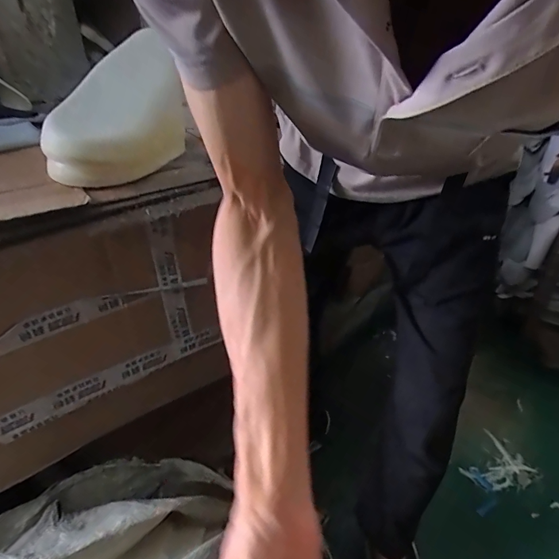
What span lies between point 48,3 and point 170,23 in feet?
4.036

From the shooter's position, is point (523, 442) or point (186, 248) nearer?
point (186, 248)

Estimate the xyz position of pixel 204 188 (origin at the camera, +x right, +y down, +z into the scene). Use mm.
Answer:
(-140, -170, 734)

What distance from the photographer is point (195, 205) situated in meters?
0.724

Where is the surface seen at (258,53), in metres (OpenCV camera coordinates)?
(-0.014, -0.155, 0.268)

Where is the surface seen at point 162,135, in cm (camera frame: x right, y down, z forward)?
(-26.3, -32.5, 88.2)

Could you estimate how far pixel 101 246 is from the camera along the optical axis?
62.8cm

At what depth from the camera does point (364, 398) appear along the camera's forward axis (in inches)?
53.19

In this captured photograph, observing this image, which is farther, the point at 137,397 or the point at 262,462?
the point at 137,397

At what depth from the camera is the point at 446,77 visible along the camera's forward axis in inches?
8.42

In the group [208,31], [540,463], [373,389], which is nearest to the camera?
[208,31]

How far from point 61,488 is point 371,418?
0.967 metres

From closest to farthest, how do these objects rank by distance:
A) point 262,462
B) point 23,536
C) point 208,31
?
point 208,31 → point 262,462 → point 23,536

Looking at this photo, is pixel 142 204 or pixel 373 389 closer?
pixel 142 204

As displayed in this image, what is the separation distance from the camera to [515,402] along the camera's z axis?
3.830ft

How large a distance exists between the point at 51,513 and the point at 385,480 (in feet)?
1.943

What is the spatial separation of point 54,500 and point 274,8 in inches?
32.12

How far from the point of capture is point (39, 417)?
0.667 meters

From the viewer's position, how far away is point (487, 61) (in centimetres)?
19.8

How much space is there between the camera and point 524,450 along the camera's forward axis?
3.617 feet

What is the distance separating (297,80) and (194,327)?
0.601 meters

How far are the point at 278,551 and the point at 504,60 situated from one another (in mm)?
329

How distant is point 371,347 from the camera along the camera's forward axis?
4.716 ft
